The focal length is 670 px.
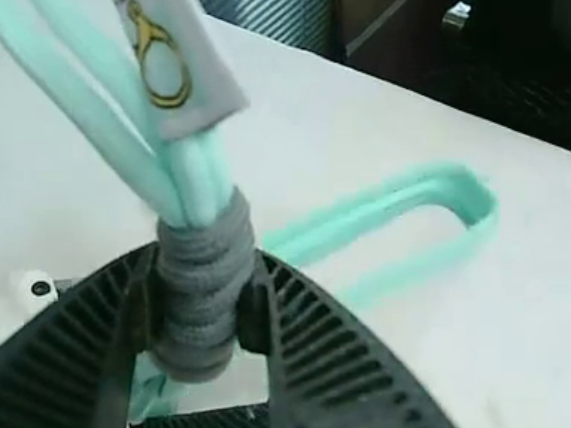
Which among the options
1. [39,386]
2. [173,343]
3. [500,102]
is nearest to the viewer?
[39,386]

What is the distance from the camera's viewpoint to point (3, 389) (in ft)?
0.302

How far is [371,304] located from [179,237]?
334 mm

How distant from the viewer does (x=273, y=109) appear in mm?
551

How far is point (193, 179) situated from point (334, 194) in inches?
15.08

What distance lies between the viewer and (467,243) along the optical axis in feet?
1.552

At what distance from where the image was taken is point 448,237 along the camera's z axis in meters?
0.477

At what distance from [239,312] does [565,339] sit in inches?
14.00

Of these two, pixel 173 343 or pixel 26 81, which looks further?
pixel 26 81

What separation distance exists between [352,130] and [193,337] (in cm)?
42.2

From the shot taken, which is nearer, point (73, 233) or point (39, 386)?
point (39, 386)

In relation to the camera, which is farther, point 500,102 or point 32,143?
point 500,102

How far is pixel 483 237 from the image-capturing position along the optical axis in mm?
476

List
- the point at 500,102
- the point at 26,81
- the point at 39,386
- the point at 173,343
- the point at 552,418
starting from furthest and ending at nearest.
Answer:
the point at 500,102
the point at 26,81
the point at 552,418
the point at 173,343
the point at 39,386

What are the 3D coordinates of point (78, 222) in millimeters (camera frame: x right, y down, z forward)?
(-152, 7, 485)

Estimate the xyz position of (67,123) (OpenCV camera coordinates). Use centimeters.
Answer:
(-18.2, -7.6, 54.7)

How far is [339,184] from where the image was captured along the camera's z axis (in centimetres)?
50.4

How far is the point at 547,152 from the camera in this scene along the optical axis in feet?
1.707

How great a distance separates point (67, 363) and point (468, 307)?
1.240 ft

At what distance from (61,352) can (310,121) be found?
456 mm

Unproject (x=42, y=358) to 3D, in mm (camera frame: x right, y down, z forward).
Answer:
(-36, 21, 99)

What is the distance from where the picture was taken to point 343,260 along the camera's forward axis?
18.35 inches

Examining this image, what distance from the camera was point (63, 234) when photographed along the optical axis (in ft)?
1.572
